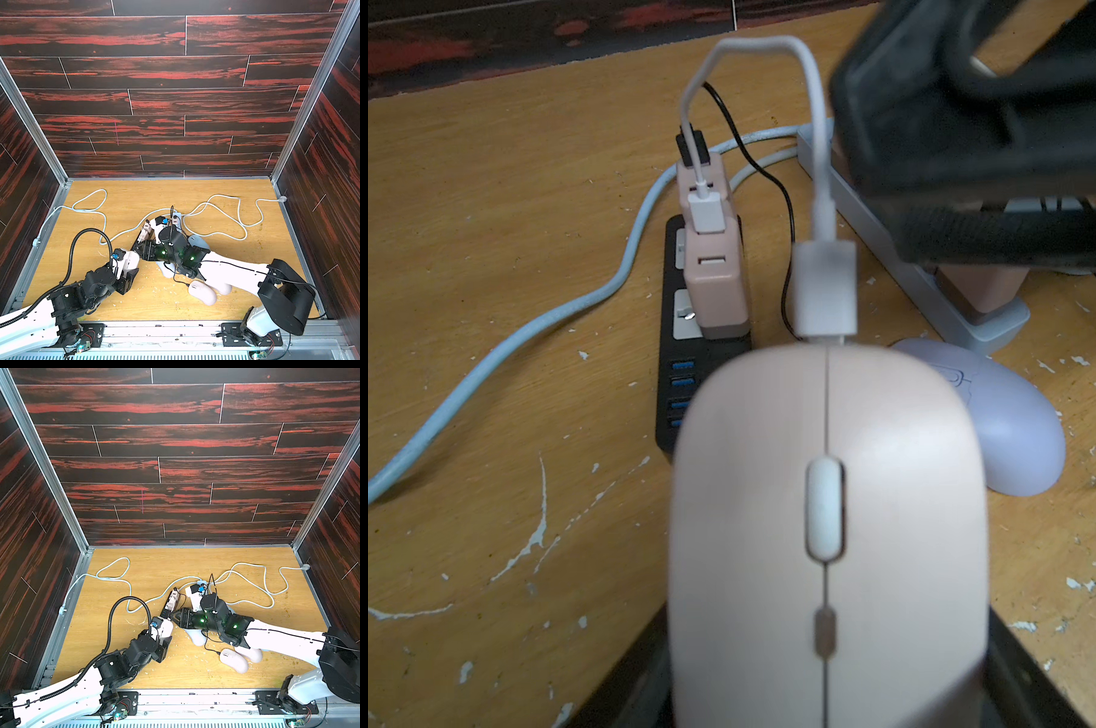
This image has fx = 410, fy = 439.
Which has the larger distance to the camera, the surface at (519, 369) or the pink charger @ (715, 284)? the surface at (519, 369)
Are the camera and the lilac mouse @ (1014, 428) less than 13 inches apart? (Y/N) Y
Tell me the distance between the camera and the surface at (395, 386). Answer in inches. 10.9 inches
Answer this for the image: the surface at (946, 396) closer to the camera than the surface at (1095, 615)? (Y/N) Y
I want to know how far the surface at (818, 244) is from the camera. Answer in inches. 3.3 inches
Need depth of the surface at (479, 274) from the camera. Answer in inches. 12.5 inches
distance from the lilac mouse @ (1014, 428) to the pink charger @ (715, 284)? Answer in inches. 6.0 inches
